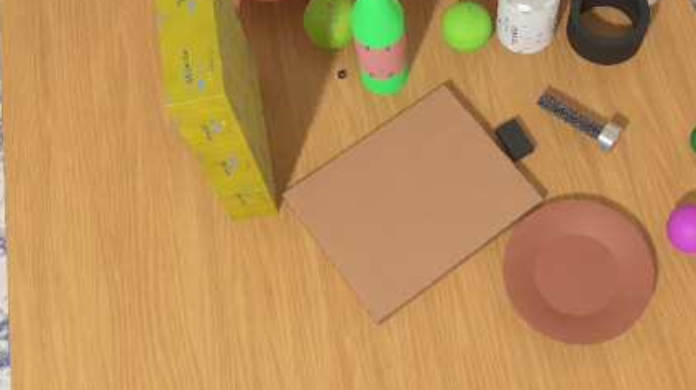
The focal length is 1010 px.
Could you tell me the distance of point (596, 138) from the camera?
3.892 ft

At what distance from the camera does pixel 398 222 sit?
1.17 m

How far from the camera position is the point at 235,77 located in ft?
3.39

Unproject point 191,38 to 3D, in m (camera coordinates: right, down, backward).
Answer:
(-0.145, -0.146, -0.955)

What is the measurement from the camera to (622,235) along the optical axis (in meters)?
1.14

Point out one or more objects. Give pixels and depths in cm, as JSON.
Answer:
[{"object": "bolt", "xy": [583, 123], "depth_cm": 118.8}]

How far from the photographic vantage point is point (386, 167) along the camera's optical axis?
47.07 inches

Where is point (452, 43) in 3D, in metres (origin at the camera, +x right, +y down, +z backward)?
(0.129, -0.188, -1.235)

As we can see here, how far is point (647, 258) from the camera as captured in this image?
112.6cm

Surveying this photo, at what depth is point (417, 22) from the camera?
128.9 centimetres

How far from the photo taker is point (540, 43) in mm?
1235
